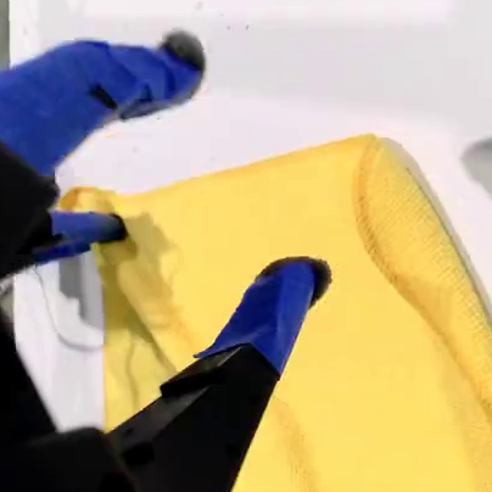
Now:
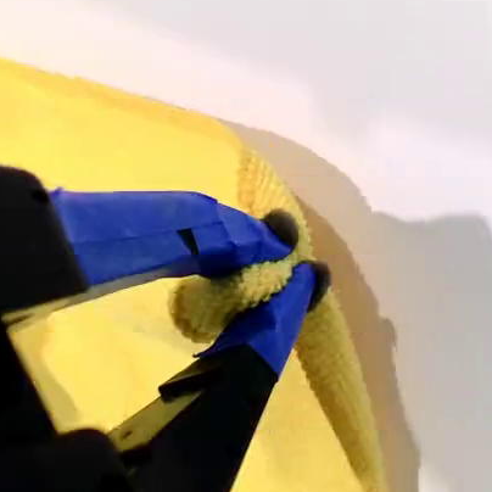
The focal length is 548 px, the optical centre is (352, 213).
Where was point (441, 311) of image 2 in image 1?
out of view
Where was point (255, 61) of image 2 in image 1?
[440, 119]
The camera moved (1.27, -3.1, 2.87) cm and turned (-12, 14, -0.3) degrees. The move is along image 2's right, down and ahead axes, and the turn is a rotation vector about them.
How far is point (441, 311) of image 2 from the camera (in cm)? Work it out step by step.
Match in image 1: out of view, so can't triangulate
Depth by eye: about 16.0 cm
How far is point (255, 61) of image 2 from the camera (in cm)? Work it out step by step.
Match in image 1: (440, 119)
Lens distortion: small
With the camera's turn undone = (440, 119) rotated by (12, -14, 0.3) degrees = (307, -4)
Disparity in y = -4 - 61 = -65 px
Pixels from centre = -4 - 213 = -217 px
Depth = (focal length * move down - pixels from centre * move ahead) / disparity = (548 * (-3.1) - (-217) * 2.87) / (-65) = (-1698.8 - (-622.79)) / (-65) = -1076.01 / (-65) = 16.6 cm
